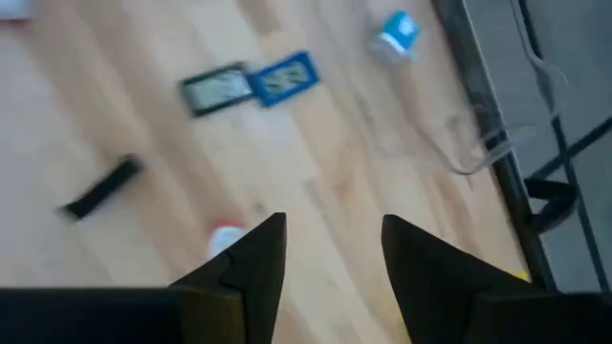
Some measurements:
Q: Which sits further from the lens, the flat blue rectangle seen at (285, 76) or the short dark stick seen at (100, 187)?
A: the flat blue rectangle
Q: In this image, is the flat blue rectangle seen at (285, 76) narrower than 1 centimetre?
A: no
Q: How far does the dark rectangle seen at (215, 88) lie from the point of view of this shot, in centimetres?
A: 28 centimetres
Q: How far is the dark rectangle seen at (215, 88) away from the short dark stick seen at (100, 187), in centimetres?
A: 12 centimetres
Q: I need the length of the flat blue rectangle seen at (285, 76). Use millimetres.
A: 66 millimetres
